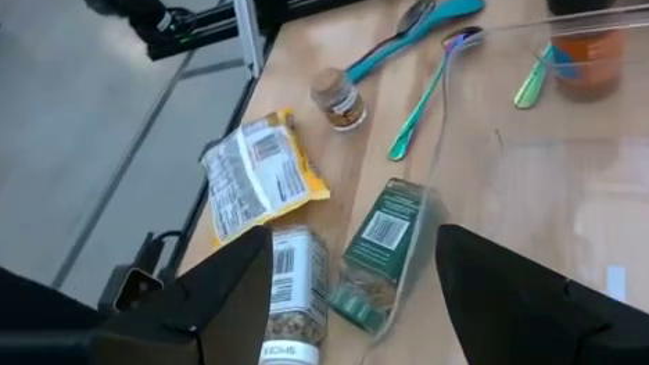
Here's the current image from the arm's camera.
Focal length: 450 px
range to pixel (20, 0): 514.0 cm
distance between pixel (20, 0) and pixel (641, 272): 660.4 cm
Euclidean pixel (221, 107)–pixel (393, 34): 177.7 cm
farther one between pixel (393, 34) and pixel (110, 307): pixel (393, 34)
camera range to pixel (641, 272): 27.2 cm
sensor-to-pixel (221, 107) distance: 217.6 cm
